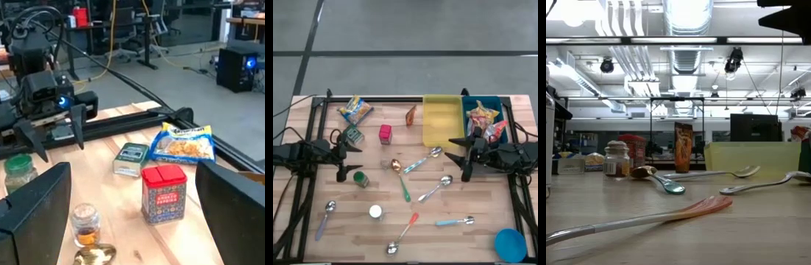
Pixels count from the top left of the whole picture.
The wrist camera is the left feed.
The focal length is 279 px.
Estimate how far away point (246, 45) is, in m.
3.353
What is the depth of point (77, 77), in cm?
430.1
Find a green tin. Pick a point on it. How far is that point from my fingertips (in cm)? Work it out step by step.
Where the fingertips would meet: pixel (140, 176), depth ≈ 10.9 cm
Green tin: pixel (130, 158), depth ≈ 57.6 cm
Ahead = object depth − fingertip depth = 57.6 − 10.9 = 46.7 cm
Right of the fingertips ≈ 2.5 cm
Down from the fingertips ≈ 4.1 cm
Distance = √(ahead² + right² + down²) = √(46.7² + 2.5² + 4.1²) = 46.9 cm
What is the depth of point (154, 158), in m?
0.615
